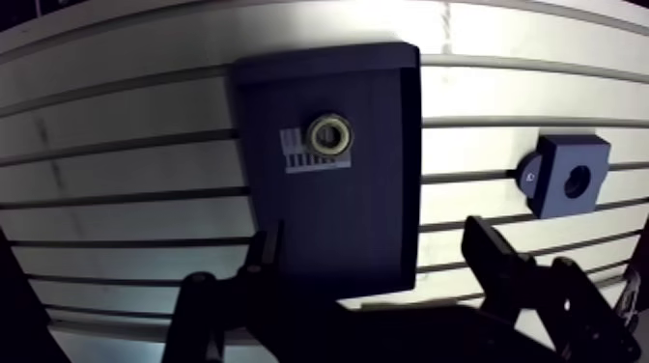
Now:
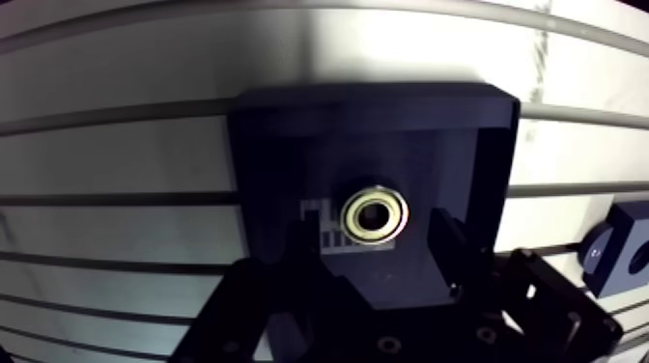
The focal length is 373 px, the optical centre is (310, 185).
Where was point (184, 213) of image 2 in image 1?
[200, 148]
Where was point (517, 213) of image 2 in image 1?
[448, 140]
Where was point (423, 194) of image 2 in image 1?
[365, 121]
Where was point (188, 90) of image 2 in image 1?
[202, 59]
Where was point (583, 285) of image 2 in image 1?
[528, 210]
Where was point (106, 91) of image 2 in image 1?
[146, 63]
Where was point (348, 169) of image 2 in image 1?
[310, 106]
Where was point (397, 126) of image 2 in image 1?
[334, 70]
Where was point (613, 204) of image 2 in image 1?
[540, 136]
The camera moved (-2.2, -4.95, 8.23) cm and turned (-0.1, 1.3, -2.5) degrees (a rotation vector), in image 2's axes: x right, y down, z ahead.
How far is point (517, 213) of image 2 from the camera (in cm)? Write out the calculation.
Same point in image 1: (448, 140)
Lens distortion: too large to triangulate
Depth by eye: about 20.4 cm
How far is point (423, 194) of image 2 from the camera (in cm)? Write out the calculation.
Same point in image 1: (365, 121)
Lens distortion: small
With the camera's turn undone = (365, 121) rotated by (0.1, -1.3, 2.5) degrees = (359, 123)
Parallax in y = 123 - 194 = -71 px
Pixels from centre = 123 - 185 = -62 px
Depth = (focal length * move down - pixels from centre * move ahead) / parallax = (373 * (-4.95) - (-62) * 8.23) / (-71) = (-1846.35 - (-510.26)) / (-71) = -1336.09 / (-71) = 18.8 cm
